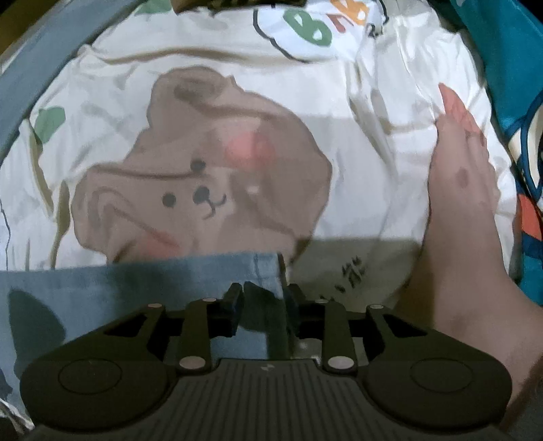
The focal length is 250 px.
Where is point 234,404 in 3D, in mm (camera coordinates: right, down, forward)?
(-8, 35, 44)

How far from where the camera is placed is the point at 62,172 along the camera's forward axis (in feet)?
0.67

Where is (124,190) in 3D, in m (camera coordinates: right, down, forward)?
(-0.125, -0.036, 0.186)

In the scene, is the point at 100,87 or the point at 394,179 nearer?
the point at 394,179

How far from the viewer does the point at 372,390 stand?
0.149 feet

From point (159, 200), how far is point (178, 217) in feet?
0.07

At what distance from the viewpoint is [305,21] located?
0.16 metres

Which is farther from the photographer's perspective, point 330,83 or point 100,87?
point 100,87

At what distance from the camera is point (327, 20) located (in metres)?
0.15

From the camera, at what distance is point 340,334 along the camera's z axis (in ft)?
0.23

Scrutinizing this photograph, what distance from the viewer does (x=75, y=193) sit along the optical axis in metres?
0.20

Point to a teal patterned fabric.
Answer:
(516, 101)

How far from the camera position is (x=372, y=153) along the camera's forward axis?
158 millimetres

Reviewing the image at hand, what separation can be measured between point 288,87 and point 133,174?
0.464 ft

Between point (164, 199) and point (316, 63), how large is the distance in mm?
156

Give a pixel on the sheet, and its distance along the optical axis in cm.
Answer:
(373, 152), 15.8 cm

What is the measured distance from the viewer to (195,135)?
17.3cm

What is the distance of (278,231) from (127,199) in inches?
5.05
